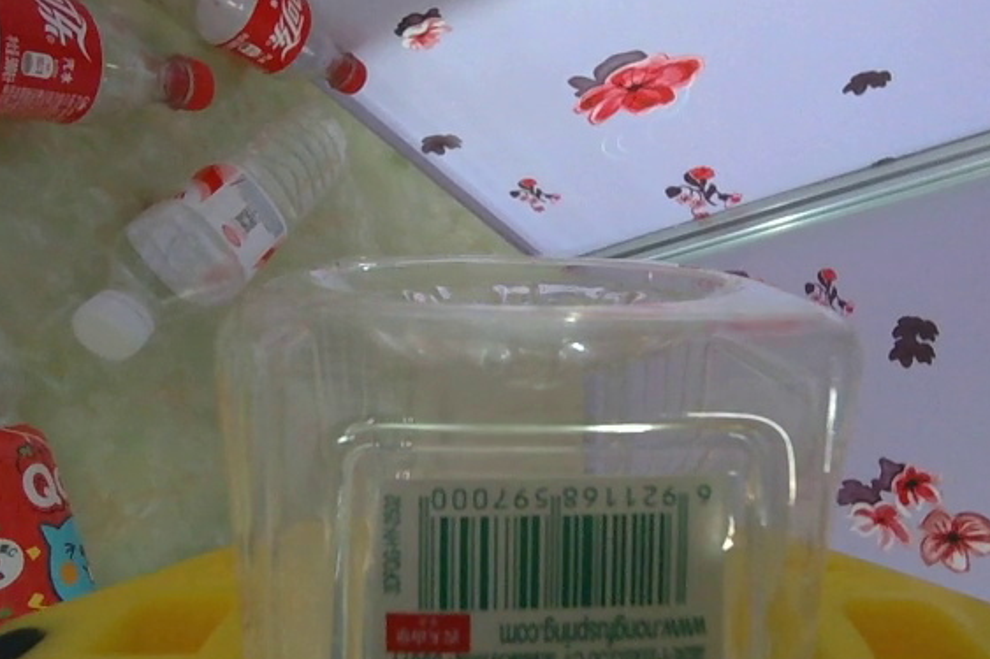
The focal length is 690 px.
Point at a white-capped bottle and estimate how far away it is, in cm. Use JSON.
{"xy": [196, 248], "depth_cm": 36.5}
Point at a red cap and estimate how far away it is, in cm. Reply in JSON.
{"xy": [189, 78], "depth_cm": 39.9}
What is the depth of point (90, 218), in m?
0.37
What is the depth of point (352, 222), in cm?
57.0
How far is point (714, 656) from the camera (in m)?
0.06
